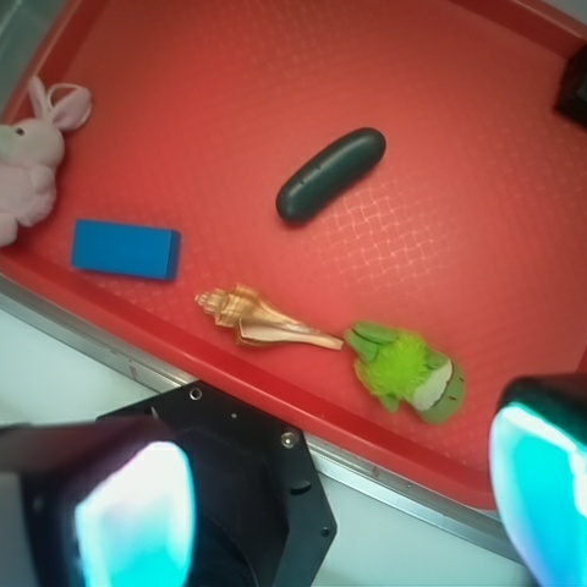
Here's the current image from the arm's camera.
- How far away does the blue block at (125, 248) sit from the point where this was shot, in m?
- 0.226 m
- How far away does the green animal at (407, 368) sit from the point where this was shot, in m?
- 0.202 m
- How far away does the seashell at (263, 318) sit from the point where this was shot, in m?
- 0.214 m
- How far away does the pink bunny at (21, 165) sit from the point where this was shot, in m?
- 0.219 m
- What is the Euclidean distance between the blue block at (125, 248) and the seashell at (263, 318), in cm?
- 9.1 cm
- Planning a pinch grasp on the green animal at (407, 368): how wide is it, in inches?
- 1.5 in
